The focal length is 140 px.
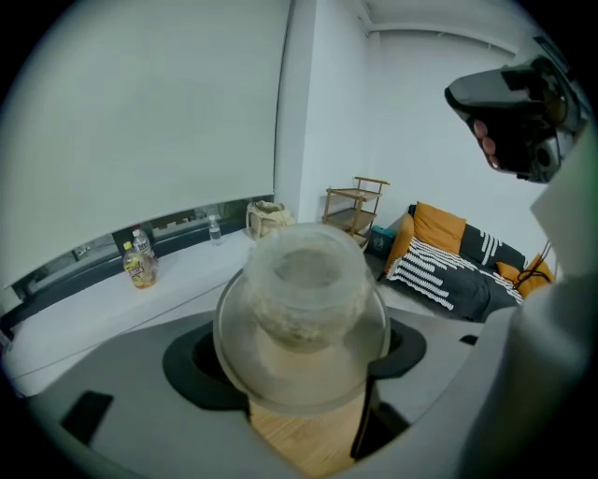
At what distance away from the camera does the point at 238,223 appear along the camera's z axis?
0.978 meters

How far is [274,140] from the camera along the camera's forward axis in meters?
0.799

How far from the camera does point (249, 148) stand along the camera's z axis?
0.697m

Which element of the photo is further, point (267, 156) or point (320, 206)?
point (320, 206)

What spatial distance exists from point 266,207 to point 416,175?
1.549 m

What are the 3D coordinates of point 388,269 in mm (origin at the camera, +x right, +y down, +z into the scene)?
(703, 253, 992)

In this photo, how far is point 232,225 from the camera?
0.940m

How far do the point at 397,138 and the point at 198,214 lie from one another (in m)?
1.991

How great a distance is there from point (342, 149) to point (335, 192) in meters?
0.428

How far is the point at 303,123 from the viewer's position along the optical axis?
67.1 centimetres

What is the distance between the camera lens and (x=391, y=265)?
93.3 cm

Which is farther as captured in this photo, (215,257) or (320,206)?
(320,206)

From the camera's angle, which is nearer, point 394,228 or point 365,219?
point 365,219

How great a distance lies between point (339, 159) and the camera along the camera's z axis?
42.04 inches

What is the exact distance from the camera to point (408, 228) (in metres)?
0.886

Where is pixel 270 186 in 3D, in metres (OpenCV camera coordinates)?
(-0.194, -0.349, 0.918)

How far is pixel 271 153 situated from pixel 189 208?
586mm
